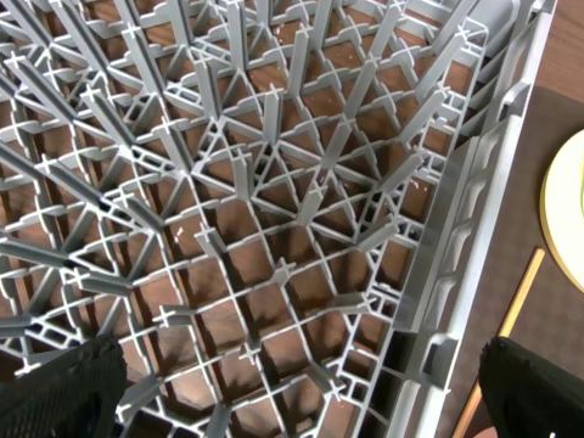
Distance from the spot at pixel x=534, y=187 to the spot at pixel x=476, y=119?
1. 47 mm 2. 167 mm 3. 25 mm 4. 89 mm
4

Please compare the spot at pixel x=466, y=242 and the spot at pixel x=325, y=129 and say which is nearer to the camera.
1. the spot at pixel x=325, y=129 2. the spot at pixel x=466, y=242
2

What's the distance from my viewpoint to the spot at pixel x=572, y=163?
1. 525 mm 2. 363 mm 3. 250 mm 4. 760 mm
2

